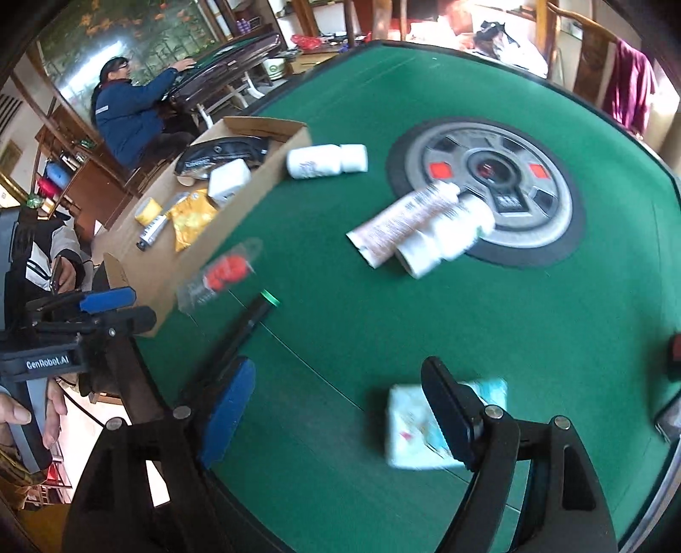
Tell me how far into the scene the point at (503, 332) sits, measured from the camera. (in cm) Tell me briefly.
The estimated depth of the point at (503, 332) from the camera is 16.6 centimetres.
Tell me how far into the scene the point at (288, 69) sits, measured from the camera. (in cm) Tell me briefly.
The estimated depth of the point at (288, 69) from the camera is 215.5 centimetres.
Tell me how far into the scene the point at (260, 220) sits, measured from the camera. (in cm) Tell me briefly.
The estimated depth of the point at (260, 220) from the camera is 26.5 centimetres.
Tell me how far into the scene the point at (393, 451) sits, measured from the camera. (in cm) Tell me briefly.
The estimated depth of the point at (393, 451) from the camera is 13.6 centimetres.
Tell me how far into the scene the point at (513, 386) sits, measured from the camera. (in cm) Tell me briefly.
The estimated depth of the point at (513, 386) from the camera is 14.8 centimetres.
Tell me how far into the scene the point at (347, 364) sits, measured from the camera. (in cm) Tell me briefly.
The estimated depth of the point at (347, 364) from the camera is 18.6 centimetres.
